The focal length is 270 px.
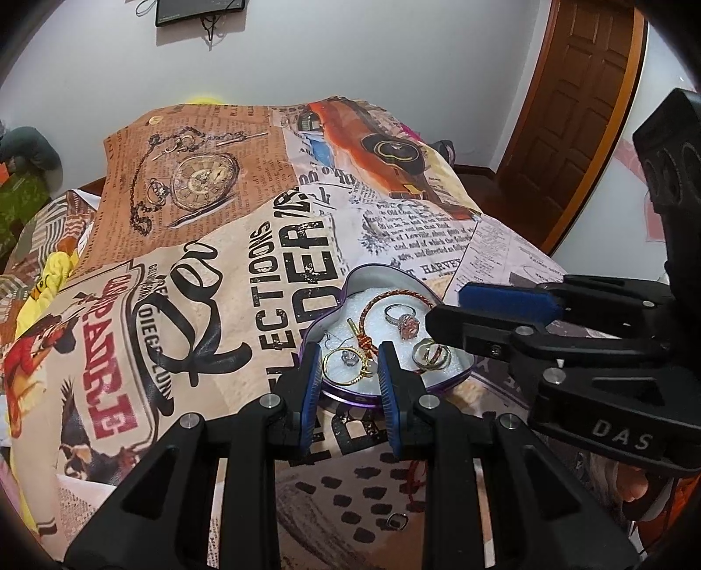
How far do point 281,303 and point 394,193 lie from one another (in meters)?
0.384

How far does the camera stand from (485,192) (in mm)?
1749

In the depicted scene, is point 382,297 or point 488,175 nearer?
point 382,297

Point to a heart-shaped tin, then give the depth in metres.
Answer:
[456, 373], 0.139 metres

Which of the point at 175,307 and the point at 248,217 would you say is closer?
the point at 175,307

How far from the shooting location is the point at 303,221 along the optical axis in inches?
9.26

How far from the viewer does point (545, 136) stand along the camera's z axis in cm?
128.6

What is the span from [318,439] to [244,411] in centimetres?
7.2

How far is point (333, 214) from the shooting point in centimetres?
25.1

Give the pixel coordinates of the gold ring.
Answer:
(351, 366)

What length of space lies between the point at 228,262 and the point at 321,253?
8.4 cm

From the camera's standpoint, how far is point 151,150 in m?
0.346

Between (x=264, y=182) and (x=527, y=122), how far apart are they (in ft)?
6.543

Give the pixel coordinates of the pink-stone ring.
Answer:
[405,323]

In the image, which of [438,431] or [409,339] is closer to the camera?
[438,431]

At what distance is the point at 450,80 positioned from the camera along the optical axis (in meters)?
1.208

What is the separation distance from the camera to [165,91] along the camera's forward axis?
0.761 m

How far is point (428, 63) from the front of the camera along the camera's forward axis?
1094 millimetres

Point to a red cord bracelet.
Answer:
[364,341]

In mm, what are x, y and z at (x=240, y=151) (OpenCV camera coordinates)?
(-199, -235, 413)

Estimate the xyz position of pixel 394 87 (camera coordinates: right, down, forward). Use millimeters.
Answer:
(237, -1073, 1187)
